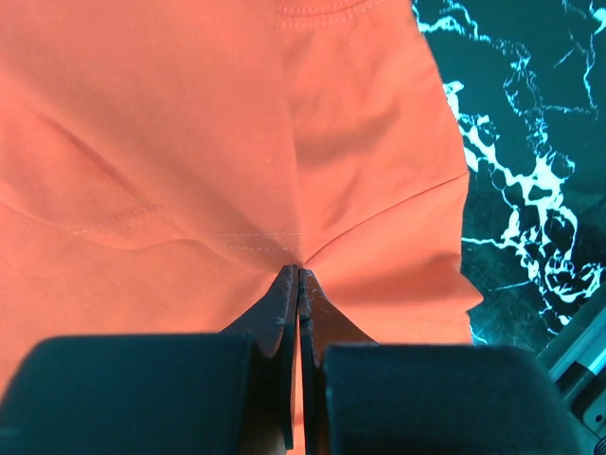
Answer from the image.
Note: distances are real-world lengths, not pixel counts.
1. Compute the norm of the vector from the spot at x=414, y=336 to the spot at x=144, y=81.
18.2 centimetres
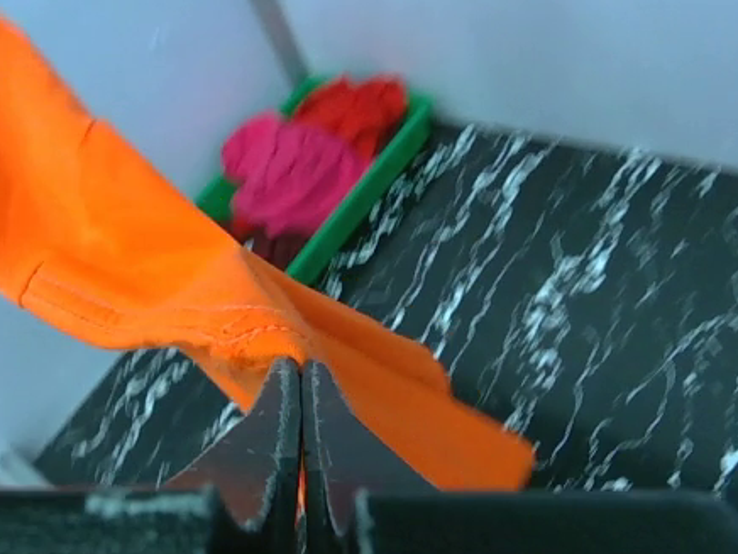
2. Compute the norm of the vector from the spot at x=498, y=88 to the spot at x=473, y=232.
20.3 centimetres
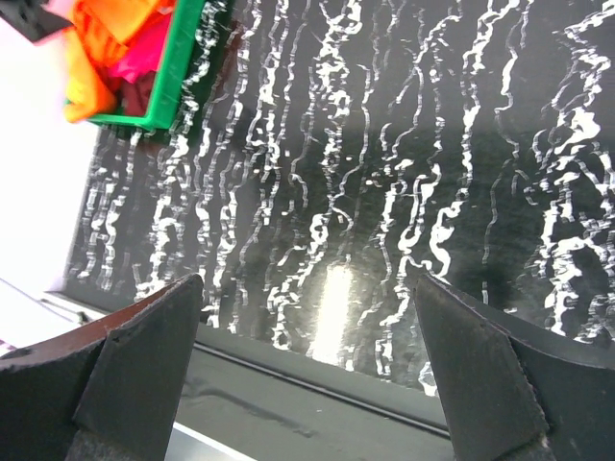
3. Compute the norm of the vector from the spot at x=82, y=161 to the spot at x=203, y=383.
53.9 centimetres
